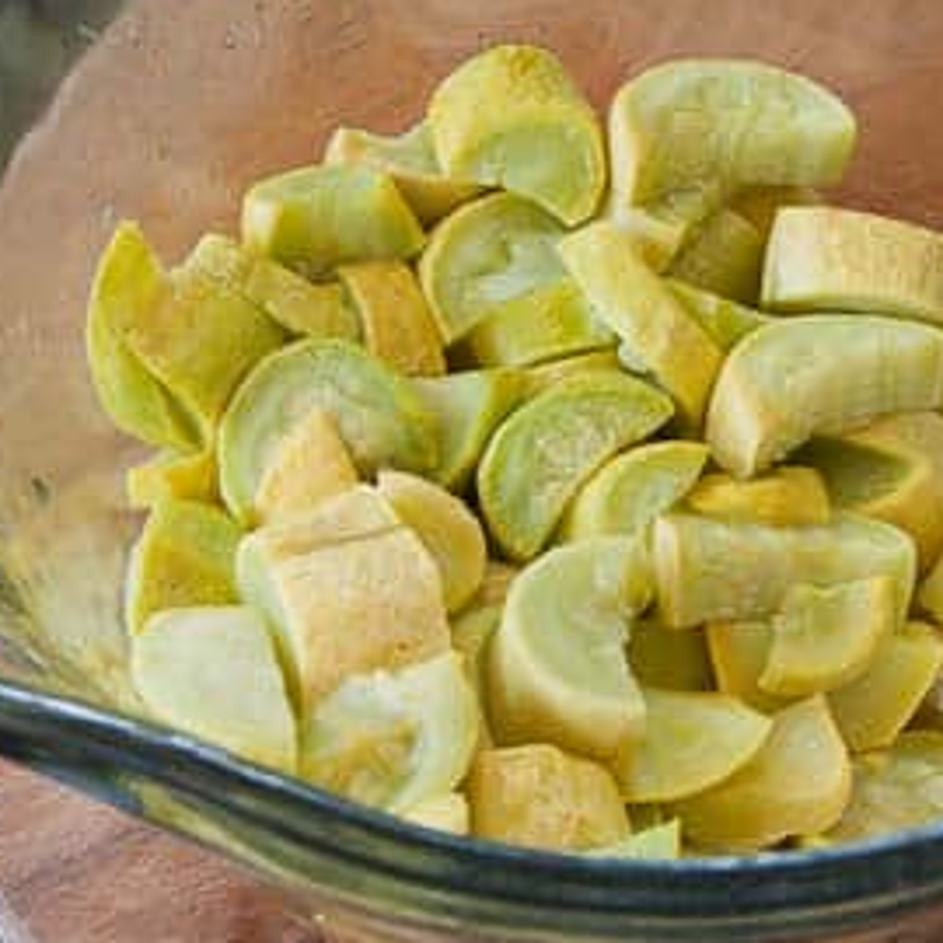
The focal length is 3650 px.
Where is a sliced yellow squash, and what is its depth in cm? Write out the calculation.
Position in the image: (766, 564)
Opposite edges: (654, 571), (909, 553)
Span in the image = √((909 - 654)² + (571 - 553)²) = 256 px
True span ≈ 3.2 cm
Distance = focal length · true span / span in the image = 3650 · 3.2 / 256 = 45.6 cm
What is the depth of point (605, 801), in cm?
43.4
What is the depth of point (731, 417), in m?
0.469
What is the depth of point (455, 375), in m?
0.489
